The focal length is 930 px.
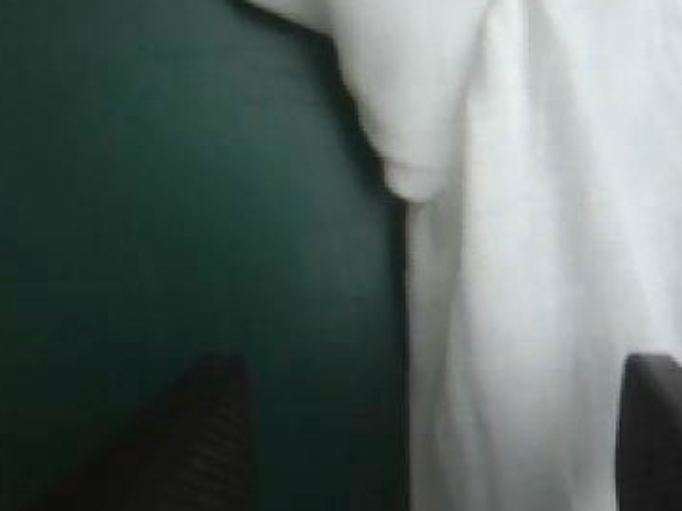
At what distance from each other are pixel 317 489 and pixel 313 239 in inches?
1.39

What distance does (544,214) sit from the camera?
0.440ft

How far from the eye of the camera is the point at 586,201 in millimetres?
134

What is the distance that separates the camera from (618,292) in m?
0.135

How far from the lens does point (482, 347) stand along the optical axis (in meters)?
0.133

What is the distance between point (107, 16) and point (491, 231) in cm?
6.1

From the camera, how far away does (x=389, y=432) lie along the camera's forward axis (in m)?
0.138

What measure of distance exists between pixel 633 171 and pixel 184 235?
0.066 metres

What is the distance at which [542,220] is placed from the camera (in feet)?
0.440

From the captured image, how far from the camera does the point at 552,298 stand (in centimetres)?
13.5

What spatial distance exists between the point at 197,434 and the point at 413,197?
0.161 feet

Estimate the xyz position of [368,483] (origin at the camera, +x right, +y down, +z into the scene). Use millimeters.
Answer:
(4, 33, 138)

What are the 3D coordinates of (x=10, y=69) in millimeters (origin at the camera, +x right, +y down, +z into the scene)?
(-43, -25, 127)

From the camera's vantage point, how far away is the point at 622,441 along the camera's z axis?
0.115 meters

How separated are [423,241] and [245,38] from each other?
3.8 cm

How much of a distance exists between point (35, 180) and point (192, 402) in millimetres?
42

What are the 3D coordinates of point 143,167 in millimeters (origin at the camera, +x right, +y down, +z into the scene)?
(-27, -12, 131)

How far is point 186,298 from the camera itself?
133 mm
